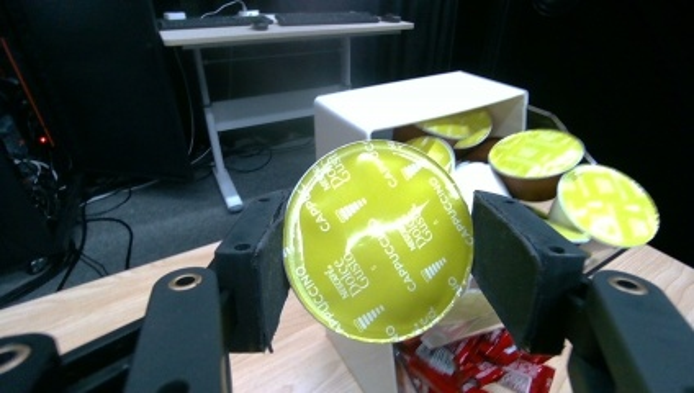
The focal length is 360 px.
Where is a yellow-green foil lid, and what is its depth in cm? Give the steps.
Position in the image: (378, 221)
Endpoints: (378, 141), (378, 341)
Size in pixels = 341 − 141 = 200 px
True size ≈ 4.9 cm
Distance from the camera = focal length × true size / size in pixels = 360 × 4.9 / 200 = 8.8 cm
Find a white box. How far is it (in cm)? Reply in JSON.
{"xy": [360, 113], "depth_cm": 20.9}
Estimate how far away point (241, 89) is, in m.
1.835
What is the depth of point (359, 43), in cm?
201.3
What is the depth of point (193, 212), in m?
1.595
